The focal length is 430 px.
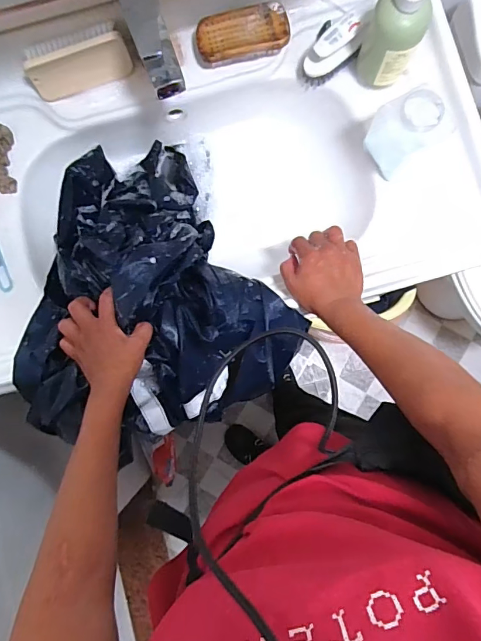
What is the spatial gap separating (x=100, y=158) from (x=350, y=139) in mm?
400

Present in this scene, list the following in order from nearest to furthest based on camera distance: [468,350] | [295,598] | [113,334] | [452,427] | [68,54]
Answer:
[295,598]
[452,427]
[113,334]
[68,54]
[468,350]

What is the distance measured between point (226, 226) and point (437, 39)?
1.321 ft

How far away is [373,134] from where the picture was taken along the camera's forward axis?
59.8 centimetres

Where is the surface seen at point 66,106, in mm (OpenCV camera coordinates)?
(-260, -319, 639)

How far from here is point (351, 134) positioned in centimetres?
64.2

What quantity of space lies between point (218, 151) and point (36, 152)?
29.2 centimetres

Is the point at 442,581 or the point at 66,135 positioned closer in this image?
the point at 442,581

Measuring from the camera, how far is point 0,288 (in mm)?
636

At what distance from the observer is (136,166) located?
75.3cm

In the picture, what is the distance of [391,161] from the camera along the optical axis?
0.601 m

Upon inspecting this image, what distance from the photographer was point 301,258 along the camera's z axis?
570 millimetres

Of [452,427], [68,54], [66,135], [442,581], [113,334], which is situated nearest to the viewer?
[442,581]

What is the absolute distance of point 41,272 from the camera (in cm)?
66.0

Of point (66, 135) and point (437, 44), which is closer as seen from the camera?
point (437, 44)

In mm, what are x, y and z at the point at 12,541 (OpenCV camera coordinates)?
(-328, 318, 616)

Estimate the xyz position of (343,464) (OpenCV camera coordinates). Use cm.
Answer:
(9.6, 13.5, 39.9)

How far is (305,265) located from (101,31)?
0.423 metres

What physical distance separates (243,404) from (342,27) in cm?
106.6

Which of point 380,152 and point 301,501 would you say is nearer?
point 301,501

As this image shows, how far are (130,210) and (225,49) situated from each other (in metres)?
0.266

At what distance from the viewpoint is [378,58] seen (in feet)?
1.884

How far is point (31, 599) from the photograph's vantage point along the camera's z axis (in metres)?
0.320
